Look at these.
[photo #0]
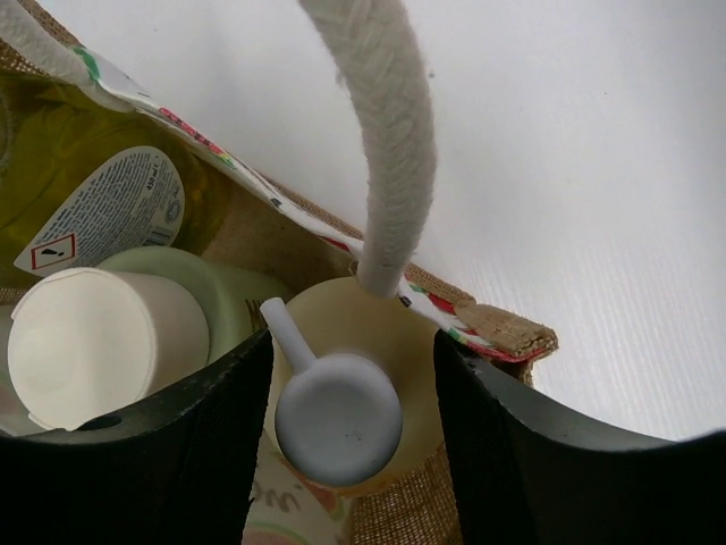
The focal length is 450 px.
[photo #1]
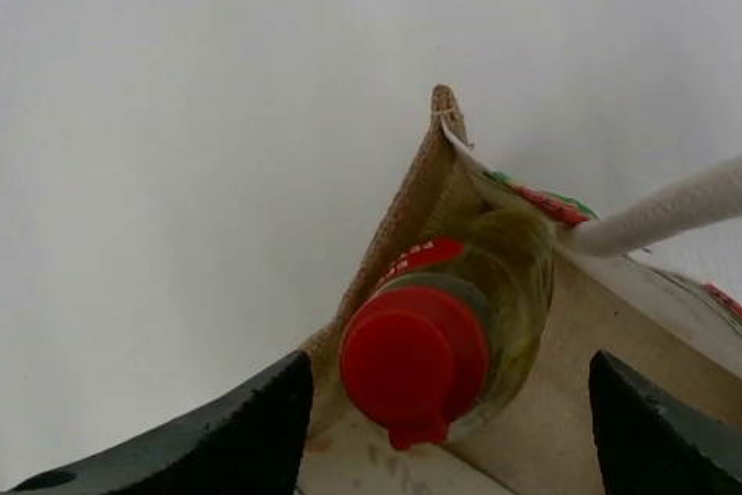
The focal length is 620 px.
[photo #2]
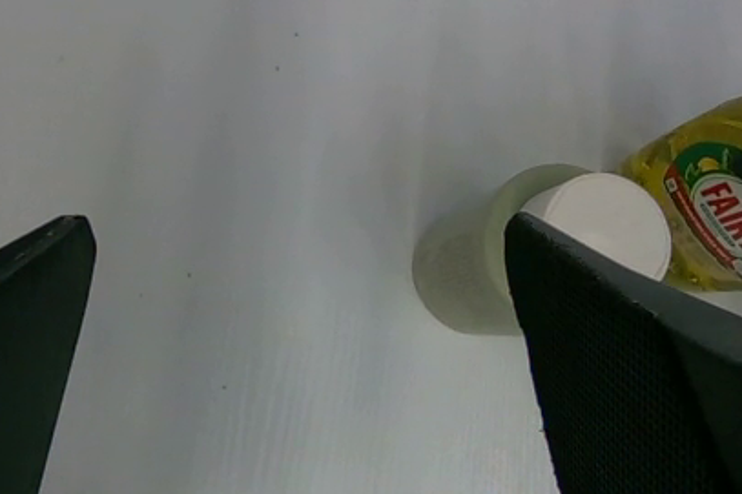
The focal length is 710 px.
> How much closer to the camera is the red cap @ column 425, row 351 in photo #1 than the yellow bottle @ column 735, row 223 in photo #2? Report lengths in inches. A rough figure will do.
9
